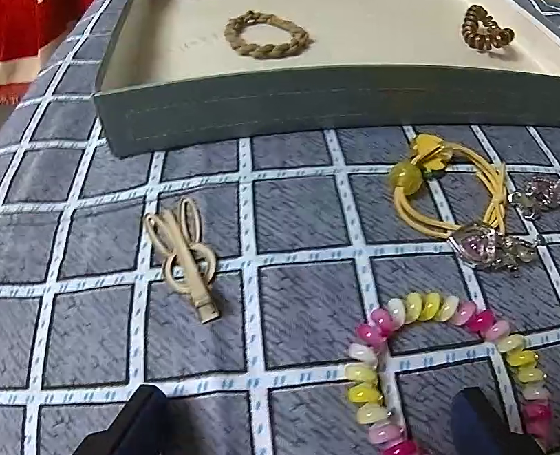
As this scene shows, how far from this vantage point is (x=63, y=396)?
0.383 ft

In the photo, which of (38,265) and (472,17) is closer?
(38,265)

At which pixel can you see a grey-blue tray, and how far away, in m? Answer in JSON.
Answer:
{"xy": [352, 102], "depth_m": 0.181}

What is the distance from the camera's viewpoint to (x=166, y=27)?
26.9cm

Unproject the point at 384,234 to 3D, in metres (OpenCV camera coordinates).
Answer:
(0.038, 0.002, 0.154)

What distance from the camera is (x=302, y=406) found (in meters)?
0.114

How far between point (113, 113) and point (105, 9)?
0.206 metres

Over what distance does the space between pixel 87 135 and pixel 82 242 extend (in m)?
0.072

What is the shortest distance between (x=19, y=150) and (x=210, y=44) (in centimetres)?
12.9

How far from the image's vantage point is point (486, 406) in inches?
3.62

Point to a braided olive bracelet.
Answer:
(267,34)

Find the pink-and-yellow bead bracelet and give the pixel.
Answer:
[371, 391]

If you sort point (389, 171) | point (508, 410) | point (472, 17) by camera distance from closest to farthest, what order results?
point (508, 410) < point (389, 171) < point (472, 17)

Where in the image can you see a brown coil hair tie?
[486, 27]

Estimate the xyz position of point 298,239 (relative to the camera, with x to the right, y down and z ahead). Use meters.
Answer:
(0.007, 0.004, 0.152)

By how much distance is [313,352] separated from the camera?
0.409 ft

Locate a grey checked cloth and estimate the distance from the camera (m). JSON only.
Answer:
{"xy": [195, 330], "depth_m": 0.130}

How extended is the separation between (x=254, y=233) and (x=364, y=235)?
40mm

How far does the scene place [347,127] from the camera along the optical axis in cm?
19.4

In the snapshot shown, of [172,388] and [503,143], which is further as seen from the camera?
[503,143]

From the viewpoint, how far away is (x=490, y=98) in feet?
0.614

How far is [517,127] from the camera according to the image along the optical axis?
8.01 inches
